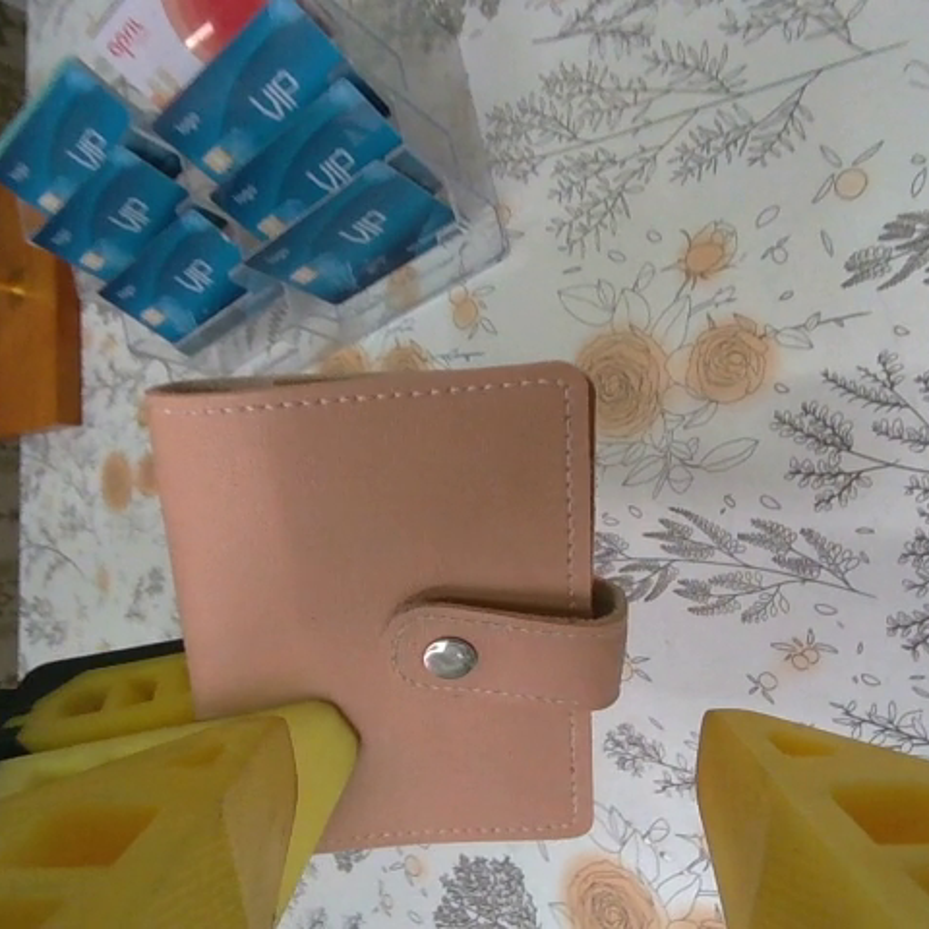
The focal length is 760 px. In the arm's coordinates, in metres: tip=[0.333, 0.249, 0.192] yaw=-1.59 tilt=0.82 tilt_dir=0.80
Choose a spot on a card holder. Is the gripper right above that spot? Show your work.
Card holder: at (384, 562)
Going straight down, the gripper lands at: (841, 611)
Error right in the image ≈ -0.037 m
Error up in the image ≈ 0.022 m
Image right, in the arm's axes = (cos(yaw), sin(yaw)) = (cos(-1.59), sin(-1.59)) = (-0.019, -1.000)
Image up, in the arm's axes = (-sin(yaw), cos(yaw)) = (1.000, -0.019)
Move = error right × image right + error up × image up = -0.037 × (-0.019, -1.000) + 0.022 × (1.000, -0.019) = (0.023, 0.037) m
Target = tip + move = (0.333, 0.249) + (0.023, 0.037) = (0.356, 0.286) m
Length of the move = √(0.023² + 0.037²) = 0.044 m
Lined up (within 0.02 m)? 0.044 ≥ 0.02, so no
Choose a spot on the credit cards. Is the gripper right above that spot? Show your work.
Credit cards: at (221, 175)
Going straight down, the gripper lands at: (841, 611)
Error right in the image ≈ -0.209 m
Error up in the image ≈ 0.175 m
Image right, in the arm's axes = (cos(yaw), sin(yaw)) = (cos(-1.59), sin(-1.59)) = (-0.019, -1.000)
Image up, in the arm's axes = (-sin(yaw), cos(yaw)) = (1.000, -0.019)
Move = error right × image right + error up × image up = -0.209 × (-0.019, -1.000) + 0.175 × (1.000, -0.019) = (0.179, 0.206) m
Target = tip + move = (0.333, 0.249) + (0.179, 0.206) = (0.512, 0.455) m
Length of the move = √(0.179² + 0.206²) = 0.273 m
Lined up (within 0.02 m)? 0.273 ≥ 0.02, so no
